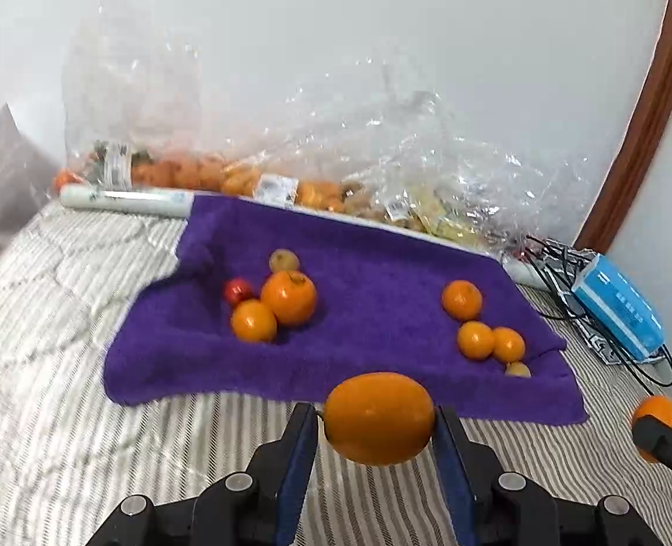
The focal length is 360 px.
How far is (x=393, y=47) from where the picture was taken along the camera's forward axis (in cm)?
44.9

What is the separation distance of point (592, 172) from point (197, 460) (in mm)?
801

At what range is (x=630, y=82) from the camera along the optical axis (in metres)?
0.472

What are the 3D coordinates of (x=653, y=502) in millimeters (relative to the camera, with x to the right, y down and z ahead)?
(295, 205, 183)

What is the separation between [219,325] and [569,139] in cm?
66.8

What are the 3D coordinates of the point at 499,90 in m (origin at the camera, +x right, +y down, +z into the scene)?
(0.253, -0.310, 0.493)

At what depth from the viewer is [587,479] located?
0.680ft

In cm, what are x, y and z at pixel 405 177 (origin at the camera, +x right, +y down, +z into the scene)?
(9.0, -12.9, 46.7)

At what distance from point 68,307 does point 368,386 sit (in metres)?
0.273

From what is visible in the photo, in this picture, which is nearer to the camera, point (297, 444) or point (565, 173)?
point (297, 444)

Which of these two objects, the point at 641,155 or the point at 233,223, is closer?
the point at 233,223

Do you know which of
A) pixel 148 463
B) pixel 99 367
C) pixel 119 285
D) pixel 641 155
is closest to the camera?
pixel 148 463

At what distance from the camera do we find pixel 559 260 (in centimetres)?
48.7

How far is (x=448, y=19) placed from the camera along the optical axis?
0.426 m

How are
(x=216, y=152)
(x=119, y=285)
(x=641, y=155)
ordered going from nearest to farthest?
1. (x=119, y=285)
2. (x=216, y=152)
3. (x=641, y=155)

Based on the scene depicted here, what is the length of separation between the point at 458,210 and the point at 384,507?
0.379 m

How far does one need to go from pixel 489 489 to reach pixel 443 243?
374 millimetres

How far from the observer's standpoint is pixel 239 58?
1.430ft

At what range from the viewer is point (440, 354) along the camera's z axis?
0.966 ft

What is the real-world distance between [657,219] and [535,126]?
1.030 feet

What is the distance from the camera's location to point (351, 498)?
0.176m

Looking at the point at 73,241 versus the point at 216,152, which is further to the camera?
the point at 216,152

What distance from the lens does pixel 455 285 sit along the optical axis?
34.2 centimetres
